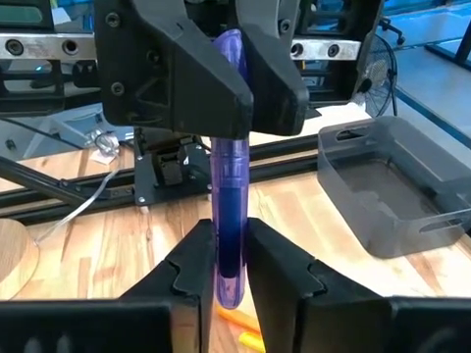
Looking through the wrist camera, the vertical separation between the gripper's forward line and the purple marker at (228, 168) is 1 in up.
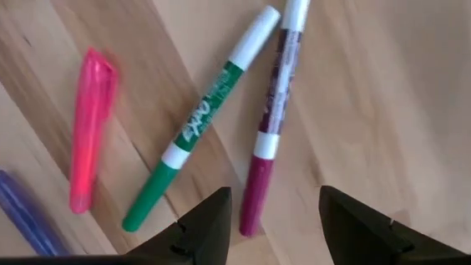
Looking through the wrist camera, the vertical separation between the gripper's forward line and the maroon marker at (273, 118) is 1 in up.
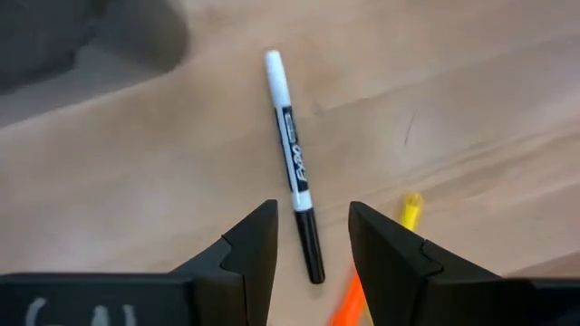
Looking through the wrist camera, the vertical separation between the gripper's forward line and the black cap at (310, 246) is 2 in down.
